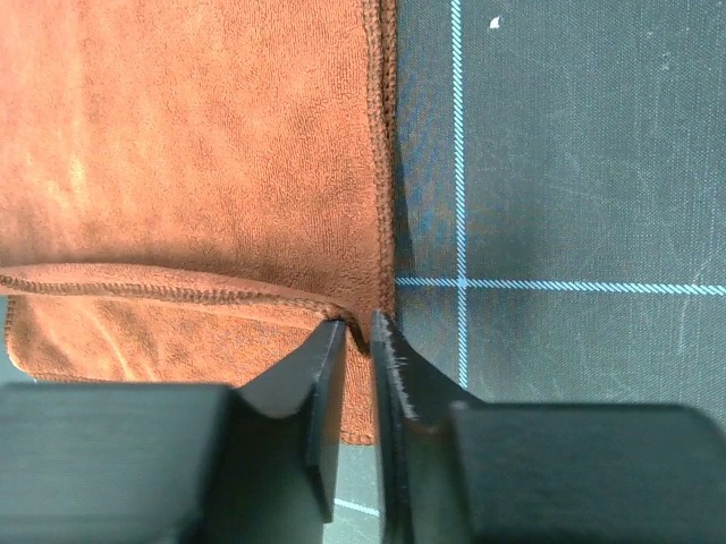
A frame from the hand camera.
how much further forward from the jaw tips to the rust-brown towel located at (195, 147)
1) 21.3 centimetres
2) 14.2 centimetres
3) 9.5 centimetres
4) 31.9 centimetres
3
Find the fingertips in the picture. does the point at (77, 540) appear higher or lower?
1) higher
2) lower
2
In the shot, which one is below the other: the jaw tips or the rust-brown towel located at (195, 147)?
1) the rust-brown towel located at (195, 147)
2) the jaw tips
2
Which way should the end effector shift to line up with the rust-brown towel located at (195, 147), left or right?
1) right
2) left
2
